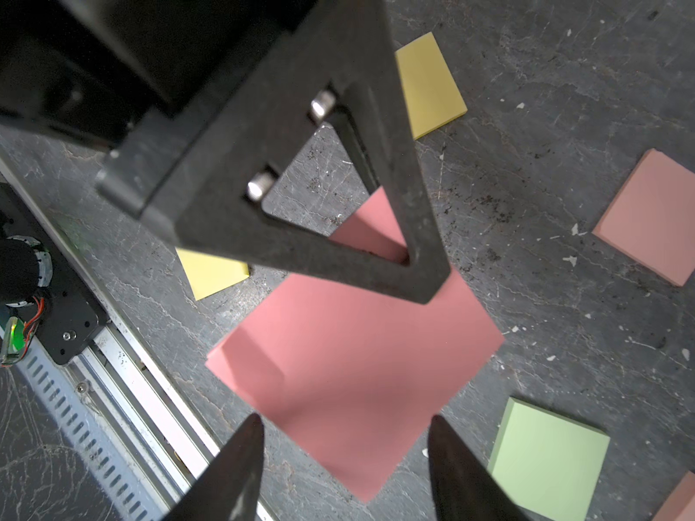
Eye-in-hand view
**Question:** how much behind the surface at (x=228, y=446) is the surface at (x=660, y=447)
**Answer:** 16.3cm

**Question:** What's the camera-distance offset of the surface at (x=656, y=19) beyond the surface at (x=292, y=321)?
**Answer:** 15.4cm

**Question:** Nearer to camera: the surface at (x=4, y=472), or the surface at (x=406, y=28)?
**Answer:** The surface at (x=406, y=28)

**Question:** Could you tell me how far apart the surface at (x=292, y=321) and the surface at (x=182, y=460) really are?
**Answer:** 30.7cm

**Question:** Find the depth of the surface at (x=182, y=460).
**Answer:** 29.7cm

